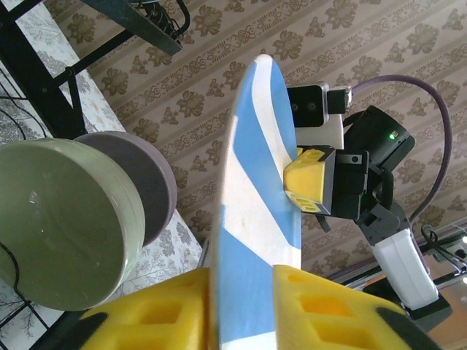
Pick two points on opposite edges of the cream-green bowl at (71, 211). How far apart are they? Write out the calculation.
Actual size ≈ 15.1 cm
Edges: (72, 141), (72, 310)
Size in pixels = 310 − 141 = 169 px
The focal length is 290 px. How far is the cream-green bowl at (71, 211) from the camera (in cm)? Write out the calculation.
Depth = focal length × actual size / size in pixels = 290 × 15.1 / 169 = 25.9 cm
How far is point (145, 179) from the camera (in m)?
0.325
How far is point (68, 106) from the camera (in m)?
0.388
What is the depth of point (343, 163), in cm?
26.0
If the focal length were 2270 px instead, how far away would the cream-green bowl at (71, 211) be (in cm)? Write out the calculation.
Depth = focal length × actual size / size in pixels = 2270 × 15.1 / 169 = 202.8 cm
